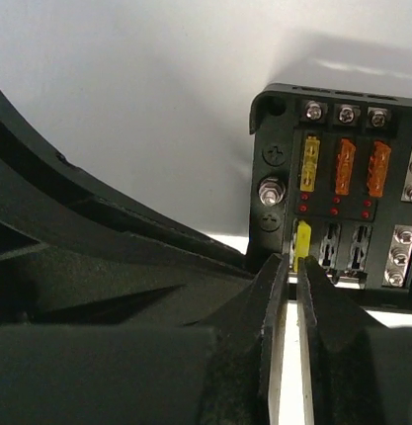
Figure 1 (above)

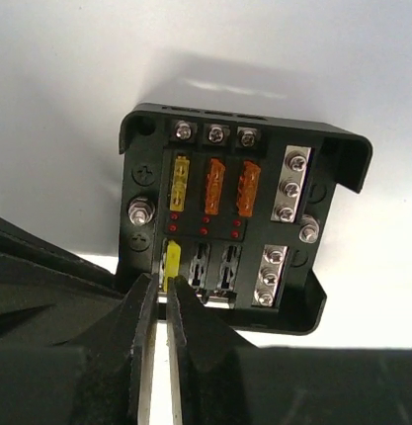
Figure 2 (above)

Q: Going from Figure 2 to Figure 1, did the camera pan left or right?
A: Left.
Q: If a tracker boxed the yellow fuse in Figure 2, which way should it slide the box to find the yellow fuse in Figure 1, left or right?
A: Right.
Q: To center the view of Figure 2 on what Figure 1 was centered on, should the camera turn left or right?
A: Left.
